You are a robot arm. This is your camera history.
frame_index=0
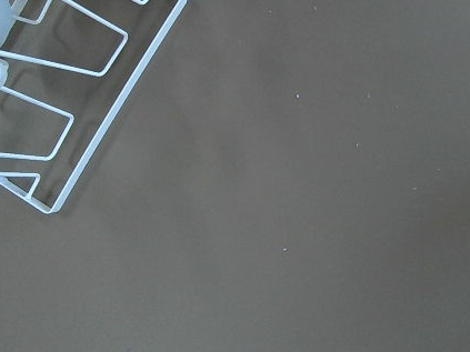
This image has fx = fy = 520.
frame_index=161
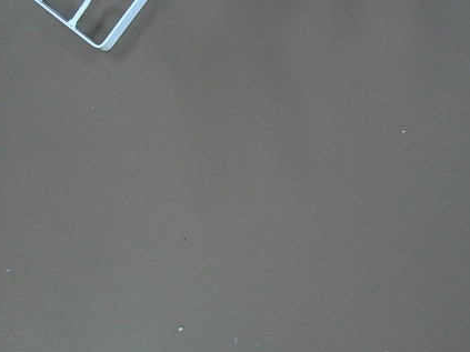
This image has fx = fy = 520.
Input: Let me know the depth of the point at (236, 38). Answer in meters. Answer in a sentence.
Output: From the viewpoint of this photo, the point at (236, 38) is 0.341 meters away.
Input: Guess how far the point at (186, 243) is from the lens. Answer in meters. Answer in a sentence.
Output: Seen from the camera, the point at (186, 243) lies at a depth of 0.356 meters.
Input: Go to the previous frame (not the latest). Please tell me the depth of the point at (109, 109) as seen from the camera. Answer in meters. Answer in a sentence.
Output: The point at (109, 109) sits 0.461 meters from the camera.
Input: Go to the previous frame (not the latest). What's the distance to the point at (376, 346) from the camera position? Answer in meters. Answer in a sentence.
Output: The estimated depth of the point at (376, 346) from the camera is 0.433 meters.
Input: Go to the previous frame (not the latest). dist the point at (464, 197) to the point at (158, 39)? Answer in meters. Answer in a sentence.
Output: The estimated distance from the point at (158, 39) to the point at (464, 197) is 0.293 meters.
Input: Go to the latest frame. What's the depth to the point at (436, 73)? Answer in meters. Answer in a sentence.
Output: The camera sees the point at (436, 73) at a depth of 0.331 meters.
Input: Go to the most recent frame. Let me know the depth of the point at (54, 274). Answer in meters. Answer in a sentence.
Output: Measured from the camera, the point at (54, 274) is 0.366 meters away.
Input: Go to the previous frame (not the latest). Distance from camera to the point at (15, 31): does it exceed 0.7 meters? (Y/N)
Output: N
